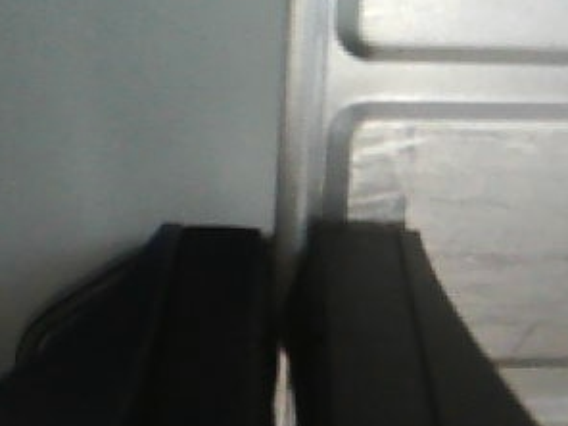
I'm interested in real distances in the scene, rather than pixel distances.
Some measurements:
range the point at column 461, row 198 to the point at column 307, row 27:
3 centimetres.
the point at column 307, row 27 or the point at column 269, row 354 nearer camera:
The point at column 269, row 354.
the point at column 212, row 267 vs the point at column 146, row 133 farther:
The point at column 146, row 133.
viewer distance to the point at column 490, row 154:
13 centimetres.
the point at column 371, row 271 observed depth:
10 centimetres.
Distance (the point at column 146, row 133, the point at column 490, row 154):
86 centimetres.
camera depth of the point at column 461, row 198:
13 centimetres.
